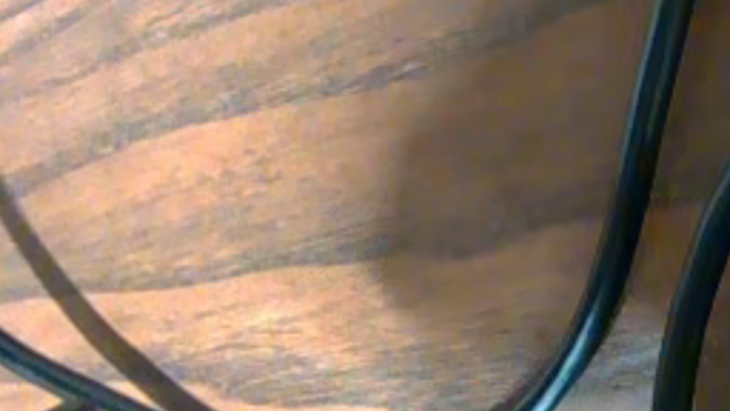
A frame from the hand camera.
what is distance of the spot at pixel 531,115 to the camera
I'd estimate 12.2 cm.
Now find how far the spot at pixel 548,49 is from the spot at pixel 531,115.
Looks like 0.9 cm.
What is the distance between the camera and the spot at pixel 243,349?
The spot at pixel 243,349 sits about 15.3 cm away.
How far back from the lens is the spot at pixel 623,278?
Depth: 11.3 cm.
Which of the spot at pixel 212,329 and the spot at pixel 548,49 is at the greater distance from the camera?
I think the spot at pixel 212,329.
